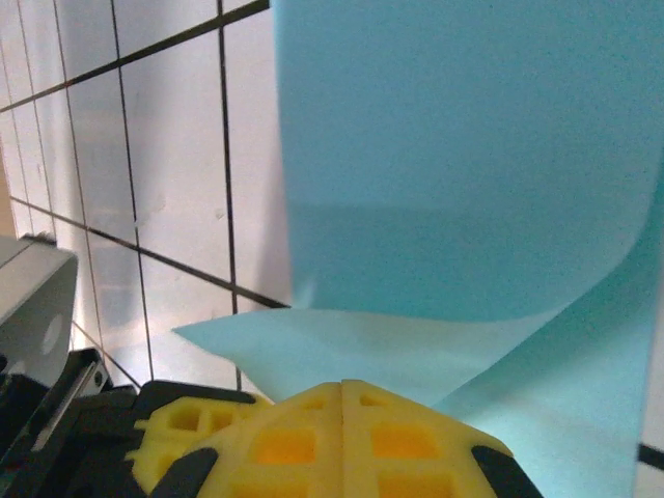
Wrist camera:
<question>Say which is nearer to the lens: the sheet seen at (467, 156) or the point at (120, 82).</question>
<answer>The sheet seen at (467, 156) is the nearer one.</answer>
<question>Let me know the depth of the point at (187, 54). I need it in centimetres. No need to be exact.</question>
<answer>Roughly 16 centimetres from the viewpoint.</answer>
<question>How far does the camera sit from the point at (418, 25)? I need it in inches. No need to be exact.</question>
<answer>Somewhere near 4 inches.</answer>
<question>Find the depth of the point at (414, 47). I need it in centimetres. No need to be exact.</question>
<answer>9 centimetres from the camera.</answer>
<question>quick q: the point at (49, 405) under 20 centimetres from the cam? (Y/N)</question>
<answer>Y.</answer>
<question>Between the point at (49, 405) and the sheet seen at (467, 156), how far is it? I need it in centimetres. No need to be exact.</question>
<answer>It's about 16 centimetres.</answer>
